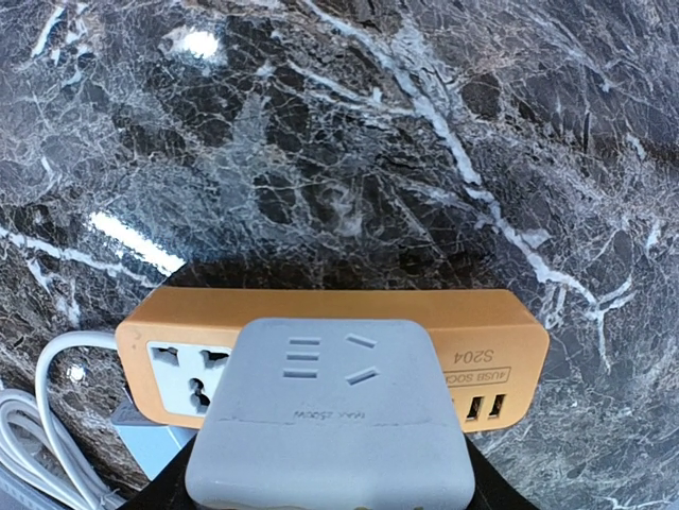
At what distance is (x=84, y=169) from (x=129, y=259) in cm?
4.4

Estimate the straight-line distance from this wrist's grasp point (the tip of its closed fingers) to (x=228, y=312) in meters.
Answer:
0.054

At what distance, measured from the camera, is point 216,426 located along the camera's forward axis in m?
0.067

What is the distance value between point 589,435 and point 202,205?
0.254 m

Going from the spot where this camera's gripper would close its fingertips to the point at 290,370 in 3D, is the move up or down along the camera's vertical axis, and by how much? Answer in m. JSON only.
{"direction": "up", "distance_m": 0.025}

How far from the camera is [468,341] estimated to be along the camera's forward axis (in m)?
0.111

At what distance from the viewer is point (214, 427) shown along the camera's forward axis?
0.218ft

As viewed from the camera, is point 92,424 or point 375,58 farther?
point 92,424

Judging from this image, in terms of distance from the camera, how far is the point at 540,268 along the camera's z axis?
0.445 feet

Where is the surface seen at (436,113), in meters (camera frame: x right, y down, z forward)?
(0.038, -0.050, 0.118)

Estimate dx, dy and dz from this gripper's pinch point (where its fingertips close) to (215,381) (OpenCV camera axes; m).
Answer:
(-0.041, -0.007, 0.027)

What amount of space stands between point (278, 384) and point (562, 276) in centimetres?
12.9

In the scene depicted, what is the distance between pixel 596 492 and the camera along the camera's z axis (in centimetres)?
19.6

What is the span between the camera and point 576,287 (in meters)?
0.138

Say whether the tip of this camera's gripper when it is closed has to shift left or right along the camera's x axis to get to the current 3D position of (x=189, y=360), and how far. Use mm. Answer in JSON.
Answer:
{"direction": "left", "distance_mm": 49}

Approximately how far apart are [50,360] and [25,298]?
3.6cm

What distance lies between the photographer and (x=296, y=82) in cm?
11.5

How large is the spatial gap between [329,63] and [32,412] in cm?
25.2

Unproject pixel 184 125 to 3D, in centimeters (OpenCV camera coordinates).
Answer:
(-5.3, -4.8, 12.1)

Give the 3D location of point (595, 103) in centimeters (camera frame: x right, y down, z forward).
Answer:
(10.8, -6.2, 11.2)

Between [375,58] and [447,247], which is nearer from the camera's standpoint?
[375,58]

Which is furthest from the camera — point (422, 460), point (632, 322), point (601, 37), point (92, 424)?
point (92, 424)

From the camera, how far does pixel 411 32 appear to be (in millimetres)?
108

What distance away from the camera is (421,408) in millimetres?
71

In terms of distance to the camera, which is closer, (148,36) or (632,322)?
(148,36)

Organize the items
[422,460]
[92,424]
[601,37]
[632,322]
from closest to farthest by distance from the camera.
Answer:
[422,460], [601,37], [632,322], [92,424]

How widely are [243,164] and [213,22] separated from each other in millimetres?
55
